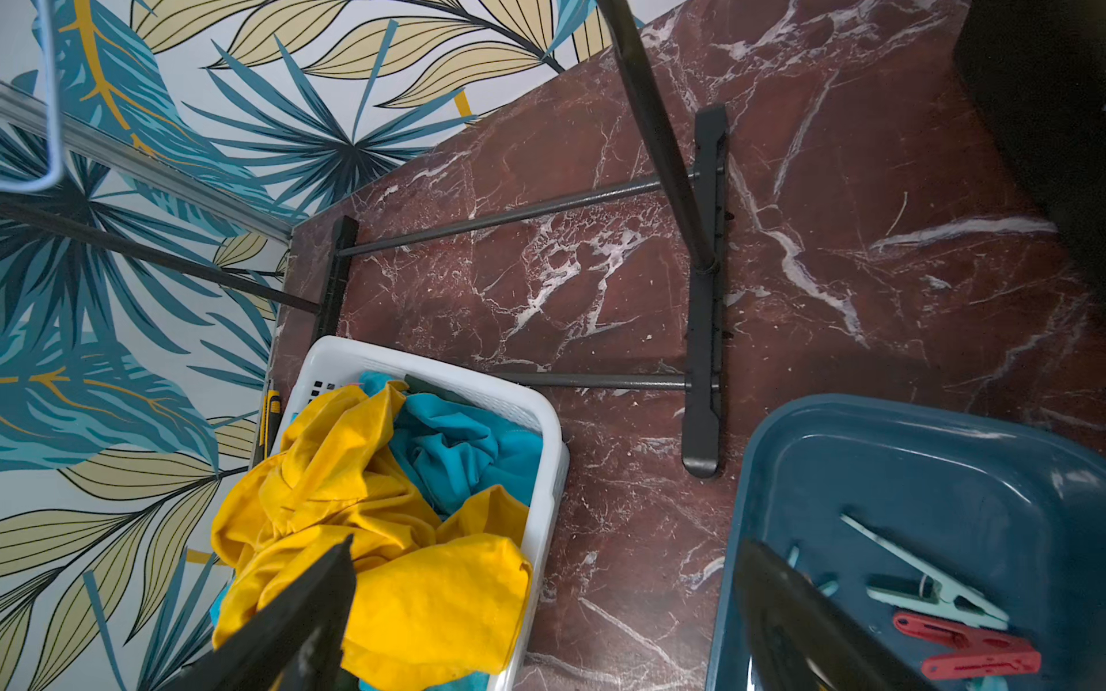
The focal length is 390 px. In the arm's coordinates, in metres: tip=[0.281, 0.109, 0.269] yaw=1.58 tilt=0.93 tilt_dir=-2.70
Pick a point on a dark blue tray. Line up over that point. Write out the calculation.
Dark blue tray: pixel (985, 493)
Going straight down, the gripper lands at: (703, 517)
Error right in the image ≈ 0.161 m
Error up in the image ≈ 0.018 m
Image right, in the arm's axes = (cos(yaw), sin(yaw)) = (cos(1.58), sin(1.58)) = (-0.009, 1.000)
Image up, in the arm's axes = (-sin(yaw), cos(yaw)) = (-1.000, -0.009)
Move = error right × image right + error up × image up = 0.161 × (-0.009, 1.000) + 0.018 × (-1.000, -0.009) = (-0.019, 0.161) m
Goal = tip + move = (0.281, 0.109) + (-0.019, 0.161) = (0.262, 0.270) m
Length of the move = √((-0.019)² + 0.161²) = 0.162 m
Already lined up (within 0.02 m)? 0.162 ≥ 0.02, so no
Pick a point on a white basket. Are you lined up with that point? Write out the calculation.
White basket: pixel (340, 358)
Going straight down, the gripper lands at: (703, 517)
Error right in the image ≈ -0.367 m
Error up in the image ≈ 0.150 m
Image right, in the arm's axes = (cos(yaw), sin(yaw)) = (cos(1.58), sin(1.58)) = (-0.009, 1.000)
Image up, in the arm's axes = (-sin(yaw), cos(yaw)) = (-1.000, -0.009)
Move = error right × image right + error up × image up = -0.367 × (-0.009, 1.000) + 0.150 × (-1.000, -0.009) = (-0.147, -0.368) m
Goal = tip + move = (0.281, 0.109) + (-0.147, -0.368) = (0.134, -0.259) m
Length of the move = √((-0.147)² + (-0.368)²) = 0.396 m
Lined up (within 0.02 m)? 0.396 ≥ 0.02, so no
